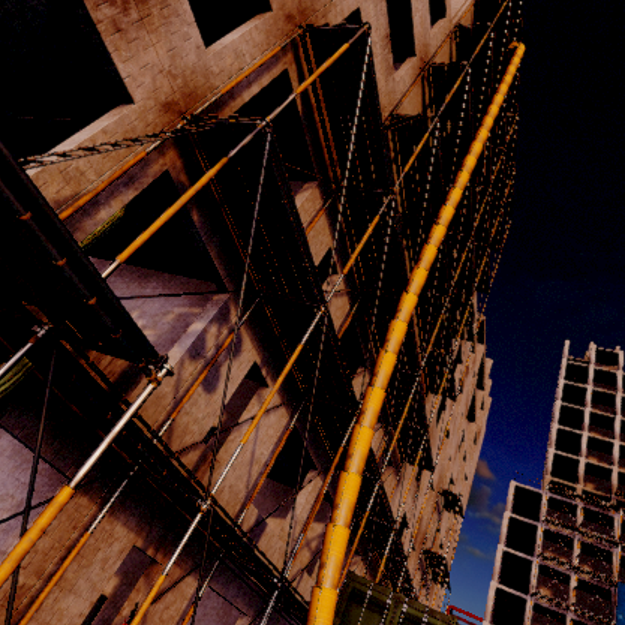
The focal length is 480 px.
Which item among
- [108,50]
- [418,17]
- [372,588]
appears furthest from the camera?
[418,17]

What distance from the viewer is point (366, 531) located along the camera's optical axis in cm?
2129

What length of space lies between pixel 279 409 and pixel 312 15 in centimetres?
942

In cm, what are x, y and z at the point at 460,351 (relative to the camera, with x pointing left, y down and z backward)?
(-1080, 264, -3425)

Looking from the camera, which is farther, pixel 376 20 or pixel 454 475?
pixel 454 475

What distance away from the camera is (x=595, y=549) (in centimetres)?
5416

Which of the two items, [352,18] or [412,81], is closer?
[352,18]

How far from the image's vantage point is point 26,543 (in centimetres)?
331

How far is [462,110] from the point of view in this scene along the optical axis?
16.2 meters

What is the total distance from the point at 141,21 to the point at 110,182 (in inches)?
94.8

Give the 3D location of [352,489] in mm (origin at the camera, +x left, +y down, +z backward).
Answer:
(-844, 3390, -9776)

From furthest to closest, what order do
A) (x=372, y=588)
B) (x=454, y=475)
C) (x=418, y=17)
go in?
1. (x=454, y=475)
2. (x=418, y=17)
3. (x=372, y=588)

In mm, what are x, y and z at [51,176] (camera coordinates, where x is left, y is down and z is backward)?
(3257, -1757, -6180)

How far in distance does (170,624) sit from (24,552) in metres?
8.57

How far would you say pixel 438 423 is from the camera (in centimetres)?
3612

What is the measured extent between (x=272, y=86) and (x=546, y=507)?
6416 cm

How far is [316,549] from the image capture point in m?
18.4

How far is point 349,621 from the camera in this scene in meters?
10.8

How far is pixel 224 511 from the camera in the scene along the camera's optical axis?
8028 mm

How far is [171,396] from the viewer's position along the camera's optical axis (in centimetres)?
900

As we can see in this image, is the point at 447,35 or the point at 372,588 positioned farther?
the point at 447,35

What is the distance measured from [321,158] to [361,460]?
716 cm

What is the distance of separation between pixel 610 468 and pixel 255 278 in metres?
71.9
